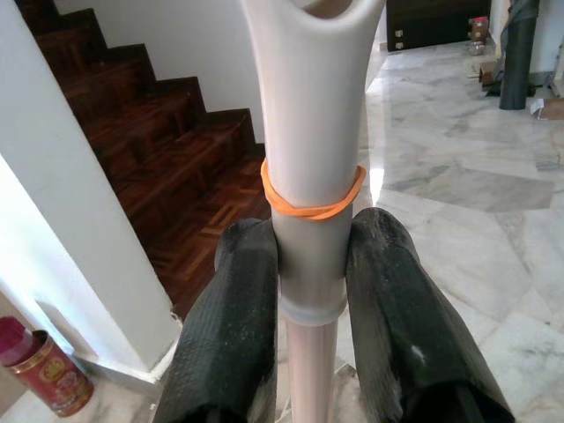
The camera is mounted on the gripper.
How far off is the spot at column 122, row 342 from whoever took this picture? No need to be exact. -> Its depth is about 88 cm.
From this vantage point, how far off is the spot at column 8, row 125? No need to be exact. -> 64 cm.
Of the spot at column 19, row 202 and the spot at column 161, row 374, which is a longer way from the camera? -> I think the spot at column 161, row 374.
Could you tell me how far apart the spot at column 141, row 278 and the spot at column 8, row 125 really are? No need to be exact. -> Close to 43 cm.
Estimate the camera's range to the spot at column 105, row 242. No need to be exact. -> Looks like 81 cm.
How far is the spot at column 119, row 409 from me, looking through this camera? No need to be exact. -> 96 cm.
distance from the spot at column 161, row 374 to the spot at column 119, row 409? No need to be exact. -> 17 cm or so.
